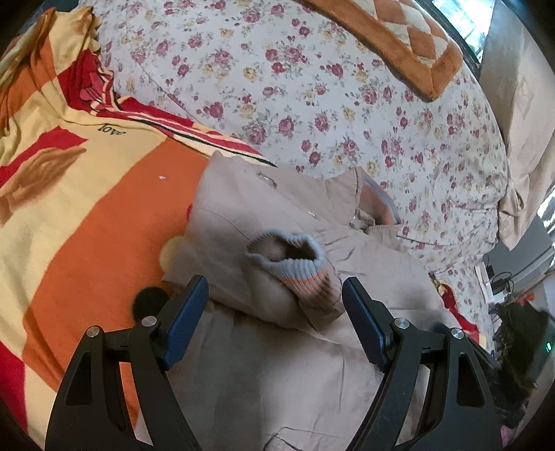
Say whether pixel column 438, row 121 is located less than 15 cm from the camera that shot this. Reply YES or NO.
NO.
Is pixel column 267, row 390 at a shallower depth than pixel column 135, row 249? Reply YES or NO.
YES.
How far does pixel column 438, row 121 sit from pixel column 115, row 109? Report lengths in cm.
Approximately 61.1 cm.
How much distance lies between pixel column 122, row 270 and pixel column 310, row 402, point to point? Report lengths in cm.
Approximately 17.3 cm.
Is pixel column 115, row 109 in front of pixel column 122, row 270, as seen from the camera? Reply YES or NO.
NO.
Could you estimate how far pixel column 310, row 402 is from the camera? Report lengths in cm.
Approximately 12.2 cm.
Say the depth of pixel column 344, row 388. Report lengths in cm.
Approximately 14.0 cm.
